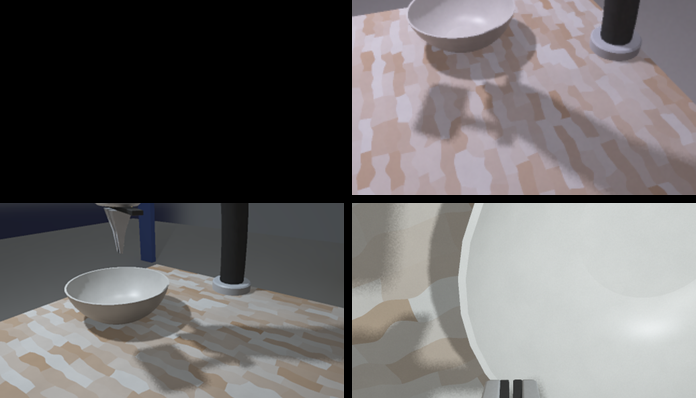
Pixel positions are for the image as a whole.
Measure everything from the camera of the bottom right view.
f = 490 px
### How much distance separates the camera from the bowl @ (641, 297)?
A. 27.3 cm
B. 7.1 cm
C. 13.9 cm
A

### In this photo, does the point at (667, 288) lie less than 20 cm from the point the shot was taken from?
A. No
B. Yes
A

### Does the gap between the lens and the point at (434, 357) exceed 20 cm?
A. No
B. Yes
B

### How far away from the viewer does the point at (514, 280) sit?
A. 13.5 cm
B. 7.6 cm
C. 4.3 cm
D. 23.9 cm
D

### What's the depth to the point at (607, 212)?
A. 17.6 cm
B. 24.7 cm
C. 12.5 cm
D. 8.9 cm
B

